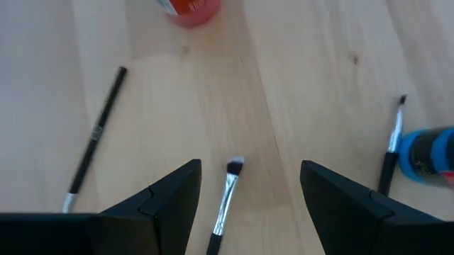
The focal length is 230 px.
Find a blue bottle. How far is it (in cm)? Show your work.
Position in the image: (425, 152)
Opposite edges: (425, 129), (425, 183)
Apparent size = 183 − 129 = 54 px
True size ≈ 3.0 cm
Depth = focal length × true size ÷ apparent size = 230 × 3.0 ÷ 54 = 12.8 cm
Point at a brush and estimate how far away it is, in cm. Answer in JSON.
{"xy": [225, 198], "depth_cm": 15.9}
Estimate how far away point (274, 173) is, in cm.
15.6
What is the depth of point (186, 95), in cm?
17.3
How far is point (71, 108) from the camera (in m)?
0.19
